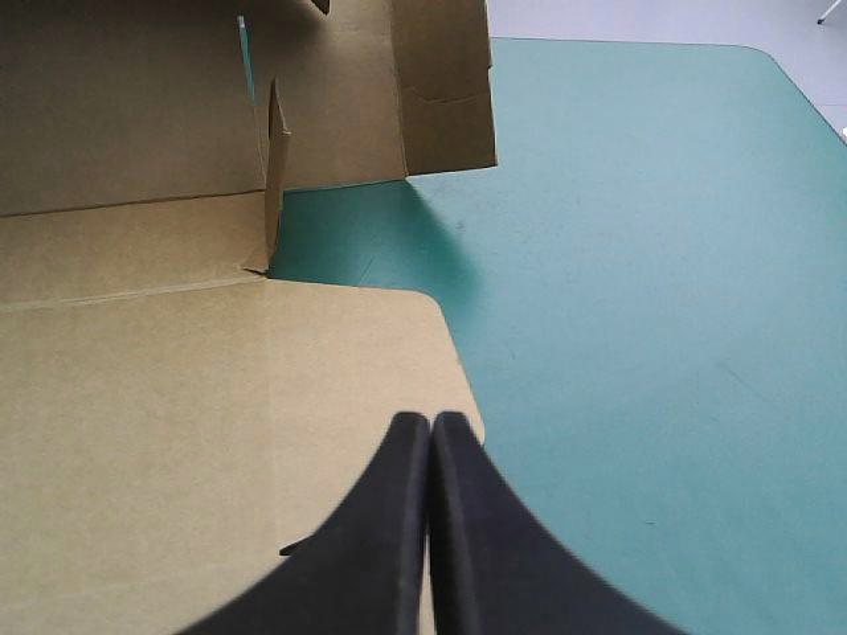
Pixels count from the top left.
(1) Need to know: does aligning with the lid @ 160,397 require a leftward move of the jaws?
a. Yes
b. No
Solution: a. Yes
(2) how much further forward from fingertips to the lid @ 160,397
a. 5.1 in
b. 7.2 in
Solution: b. 7.2 in
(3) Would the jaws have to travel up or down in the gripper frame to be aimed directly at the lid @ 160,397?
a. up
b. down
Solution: b. down
